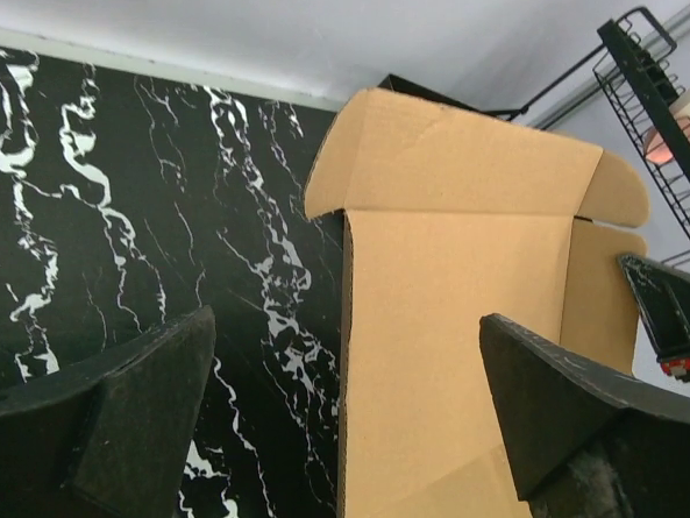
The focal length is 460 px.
- farther from camera: the spot at pixel x=191, y=264 or the spot at pixel x=294, y=228?
- Comparing how far the spot at pixel x=191, y=264 and the spot at pixel x=294, y=228 are from the camera, the farther is the spot at pixel x=294, y=228.
- Estimate the true distance between the spot at pixel x=191, y=361 and the spot at pixel x=392, y=196.
- The segment joining the spot at pixel x=191, y=361 and the spot at pixel x=392, y=196 has a length of 14.7 cm.
- What depth does the camera see the spot at pixel x=191, y=361 at?
- The camera is separated from the spot at pixel x=191, y=361 by 12.5 cm.
- From the camera's point of view, is the spot at pixel x=147, y=135 or the spot at pixel x=392, y=196 farther away?
- Between the spot at pixel x=392, y=196 and the spot at pixel x=147, y=135, the one lying at greater depth is the spot at pixel x=147, y=135.
- I want to know how far the spot at pixel x=134, y=263 is from the camera.
- The estimated depth of the spot at pixel x=134, y=263 from the camera is 31.6 cm.
- depth of the spot at pixel x=552, y=142
- From the viewpoint of this photo, the spot at pixel x=552, y=142 is 31.3 cm away.
